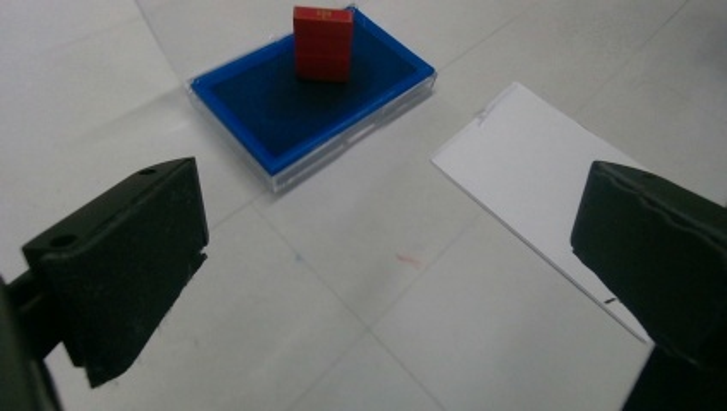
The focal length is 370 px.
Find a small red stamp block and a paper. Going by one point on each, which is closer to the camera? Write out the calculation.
Small red stamp block: pixel (321, 24), depth ≈ 19.8 cm
Paper: pixel (518, 158), depth ≈ 23.9 cm
Comparison: 19.8 < 23.9
Closer to the camera: small red stamp block
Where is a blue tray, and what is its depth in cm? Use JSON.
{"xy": [283, 113], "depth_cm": 21.8}
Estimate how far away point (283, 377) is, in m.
0.16
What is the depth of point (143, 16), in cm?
26.8
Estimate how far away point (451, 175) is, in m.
0.23
